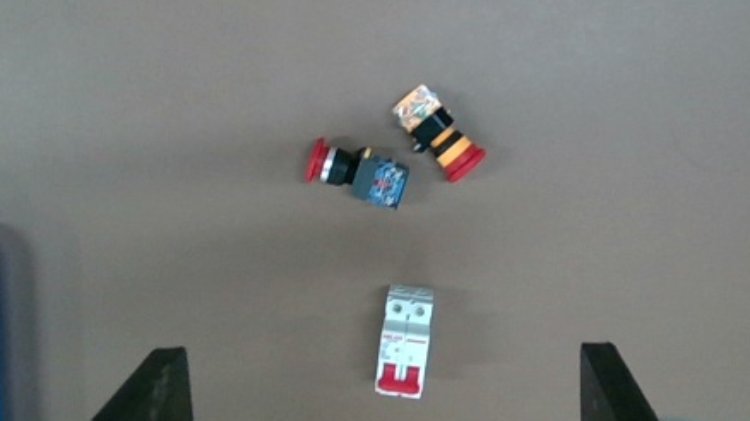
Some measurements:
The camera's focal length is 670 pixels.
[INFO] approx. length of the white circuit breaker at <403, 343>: 8.1 cm.
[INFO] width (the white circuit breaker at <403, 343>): 3.5 cm.
